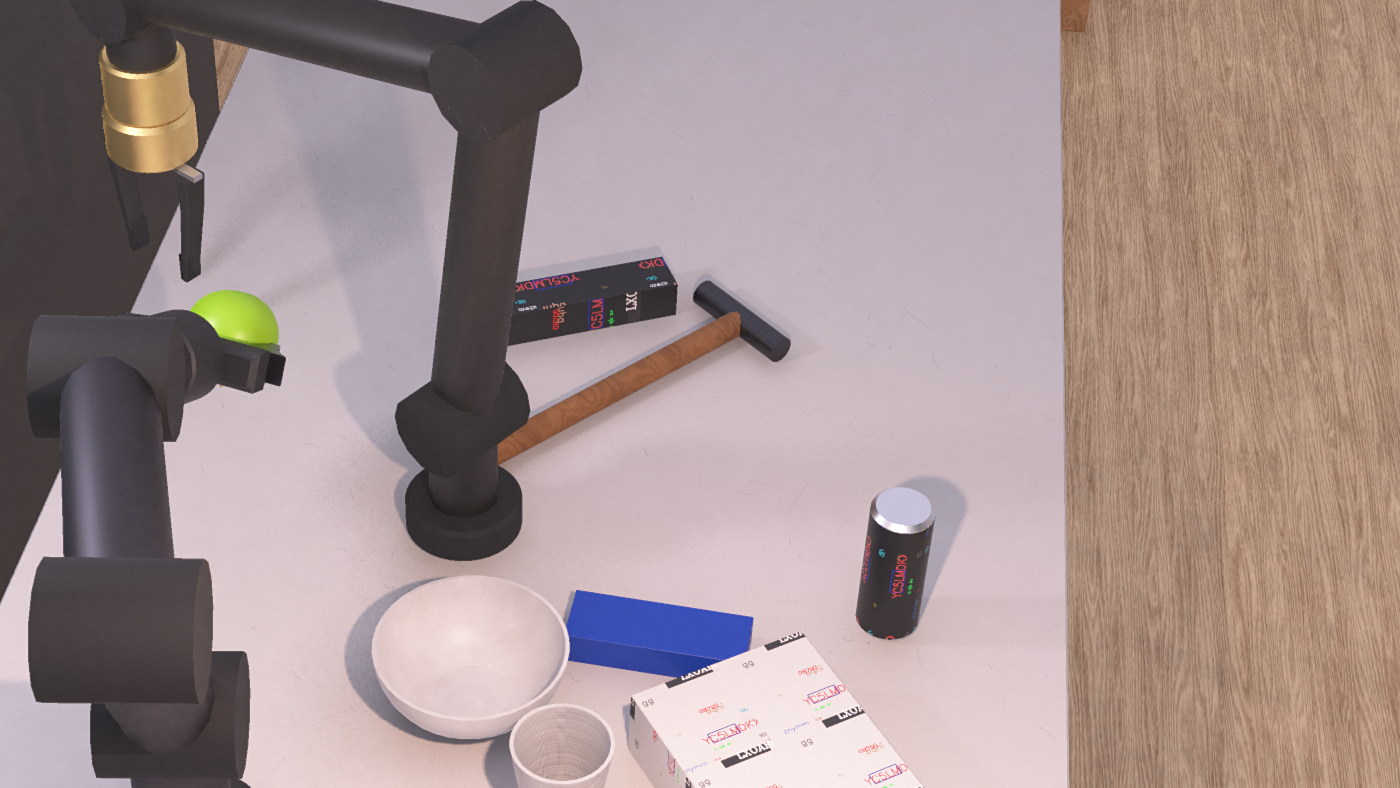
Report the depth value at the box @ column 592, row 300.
2.31 m.
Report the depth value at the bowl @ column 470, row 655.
2.01 m.
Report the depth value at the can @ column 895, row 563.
1.99 m.
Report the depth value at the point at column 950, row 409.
2.28 m.
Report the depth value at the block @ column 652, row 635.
2.00 m.
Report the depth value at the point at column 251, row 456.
2.18 m.
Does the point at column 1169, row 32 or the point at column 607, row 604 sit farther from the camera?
The point at column 1169, row 32.
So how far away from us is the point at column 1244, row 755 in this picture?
2.92 m.
